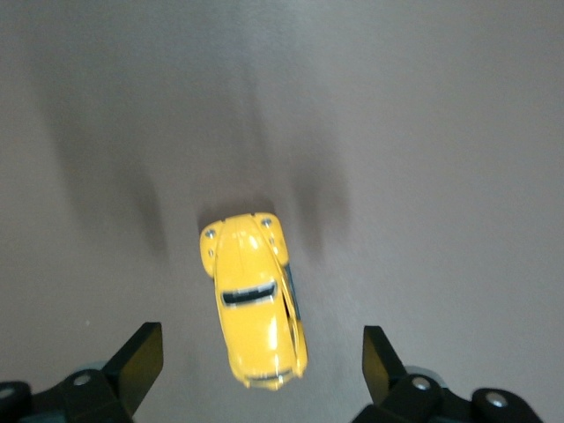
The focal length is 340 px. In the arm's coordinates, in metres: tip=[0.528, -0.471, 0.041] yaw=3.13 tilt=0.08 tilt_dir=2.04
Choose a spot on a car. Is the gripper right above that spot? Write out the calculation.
Car: at (255, 299)
Where the gripper would land: (263, 341)
Offset right in the image ≈ -0.003 m
Offset up in the image ≈ 0.021 m
Image right, in the arm's axes = (cos(yaw), sin(yaw)) = (cos(3.13), sin(3.13)) = (-1.000, 0.012)
Image up, in the arm's axes = (-sin(yaw), cos(yaw)) = (-0.012, -1.000)
Move = offset right × image right + offset up × image up = -0.003 × (-1.000, 0.012) + 0.021 × (-0.012, -1.000) = (0.003, -0.021) m
Goal = tip + move = (0.528, -0.471) + (0.003, -0.021) = (0.531, -0.492) m
Length of the move = √(0.003² + (-0.021)²) = 0.021 m
Lined up (within 0.02 m)? 0.021 ≥ 0.02, so no
